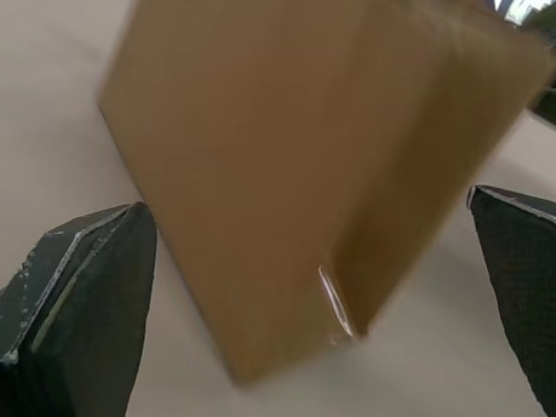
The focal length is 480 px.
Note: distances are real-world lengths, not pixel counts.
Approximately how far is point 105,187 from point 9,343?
192mm

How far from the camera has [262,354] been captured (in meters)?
0.18

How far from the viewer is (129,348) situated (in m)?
0.08

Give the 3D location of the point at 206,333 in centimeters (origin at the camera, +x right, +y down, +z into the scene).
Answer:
(-2.9, 5.0, 19.4)

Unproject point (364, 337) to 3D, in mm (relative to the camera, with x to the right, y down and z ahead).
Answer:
(37, 55, 212)

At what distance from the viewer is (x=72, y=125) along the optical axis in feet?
0.87

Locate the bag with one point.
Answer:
[286,136]

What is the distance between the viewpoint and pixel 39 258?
0.07m

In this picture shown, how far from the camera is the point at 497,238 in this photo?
9.3 centimetres

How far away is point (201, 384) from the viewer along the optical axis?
0.576ft

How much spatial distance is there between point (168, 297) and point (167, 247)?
28 mm

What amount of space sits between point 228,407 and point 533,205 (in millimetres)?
130

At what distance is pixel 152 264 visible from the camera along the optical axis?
0.319 ft

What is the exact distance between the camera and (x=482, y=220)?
0.324 ft

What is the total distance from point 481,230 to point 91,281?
76mm
